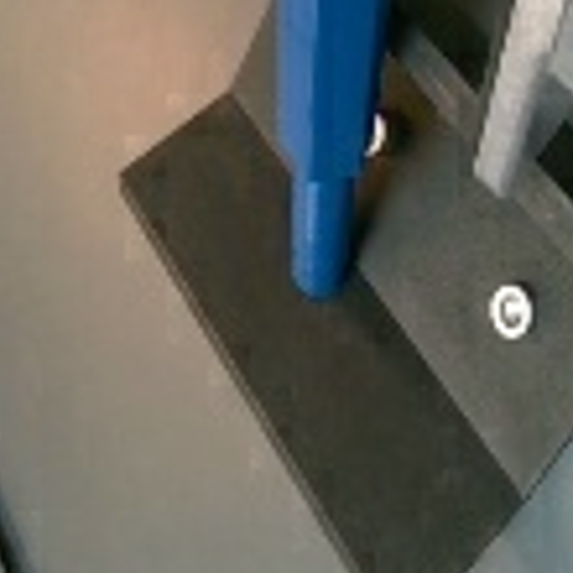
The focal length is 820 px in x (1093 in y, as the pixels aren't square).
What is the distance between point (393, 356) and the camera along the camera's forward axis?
213mm

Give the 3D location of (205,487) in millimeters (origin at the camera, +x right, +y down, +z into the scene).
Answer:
(-26, 48, 270)

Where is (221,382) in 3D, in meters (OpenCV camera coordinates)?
(-0.021, 0.022, 0.264)

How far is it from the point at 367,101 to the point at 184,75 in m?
0.116

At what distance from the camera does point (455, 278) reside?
207mm

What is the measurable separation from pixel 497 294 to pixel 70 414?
0.578 ft

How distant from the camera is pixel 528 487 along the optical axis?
7.88 inches

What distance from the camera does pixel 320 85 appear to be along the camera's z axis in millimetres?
157

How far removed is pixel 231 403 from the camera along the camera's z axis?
0.859 feet

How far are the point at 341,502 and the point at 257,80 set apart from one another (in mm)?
95

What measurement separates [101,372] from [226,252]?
0.094m

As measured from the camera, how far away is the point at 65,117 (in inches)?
11.86

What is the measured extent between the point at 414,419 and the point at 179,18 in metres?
0.127

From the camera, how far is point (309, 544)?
247mm

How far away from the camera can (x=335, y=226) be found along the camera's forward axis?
196mm

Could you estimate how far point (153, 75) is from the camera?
0.897 feet

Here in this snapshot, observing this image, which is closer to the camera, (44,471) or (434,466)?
(434,466)

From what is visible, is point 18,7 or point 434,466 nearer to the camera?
point 434,466

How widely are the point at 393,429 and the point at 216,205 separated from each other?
0.220ft

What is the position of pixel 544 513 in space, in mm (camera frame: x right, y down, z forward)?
(63, 41, 205)

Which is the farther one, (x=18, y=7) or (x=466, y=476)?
(x=18, y=7)
